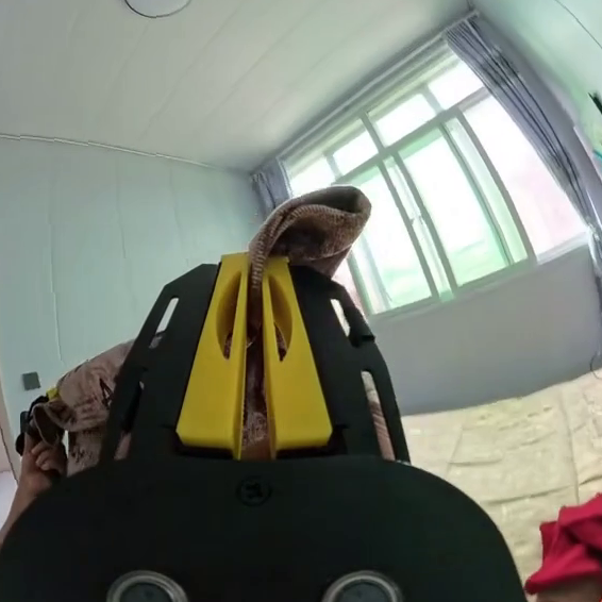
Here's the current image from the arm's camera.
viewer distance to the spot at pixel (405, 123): 279.7 cm
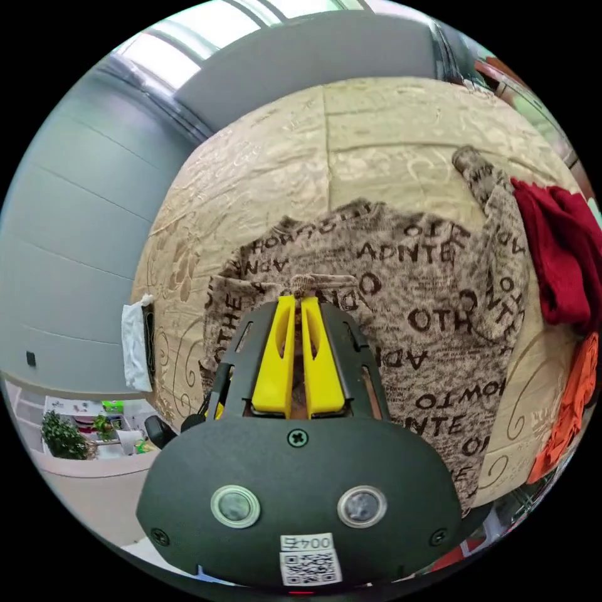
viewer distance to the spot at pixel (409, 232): 29.6 cm
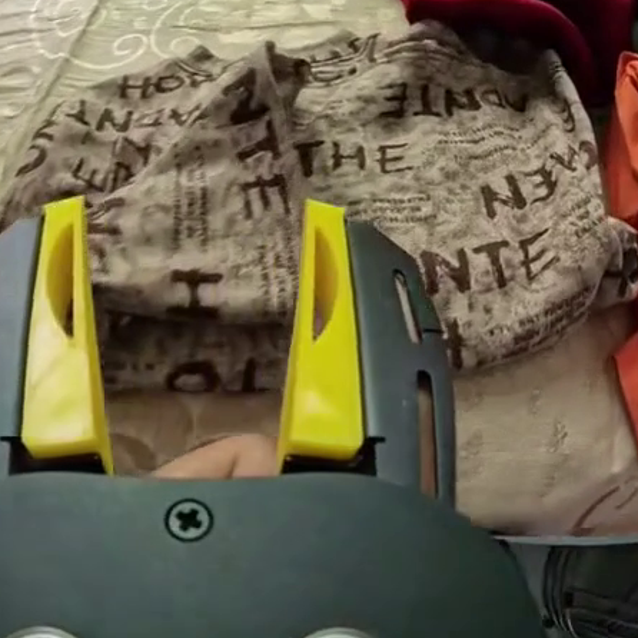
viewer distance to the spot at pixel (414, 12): 38.8 cm
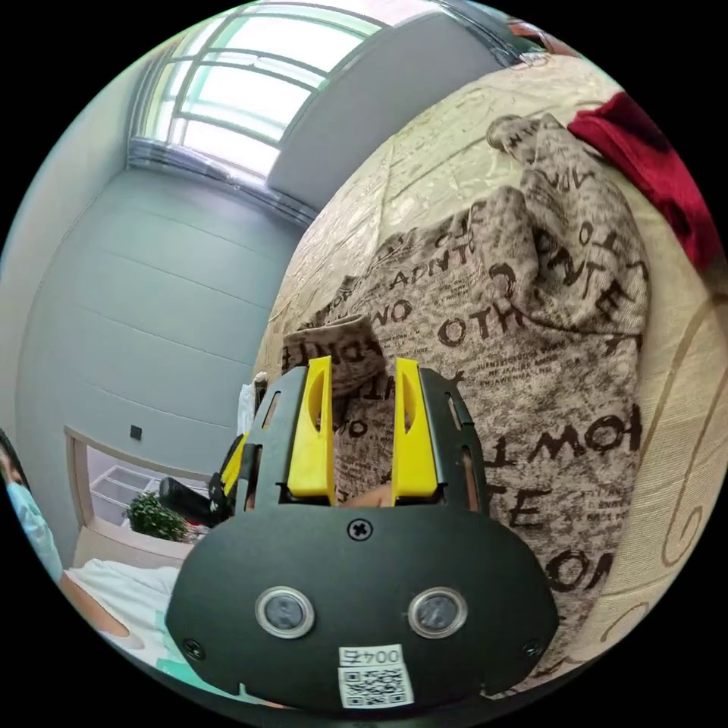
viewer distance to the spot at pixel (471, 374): 21.8 cm
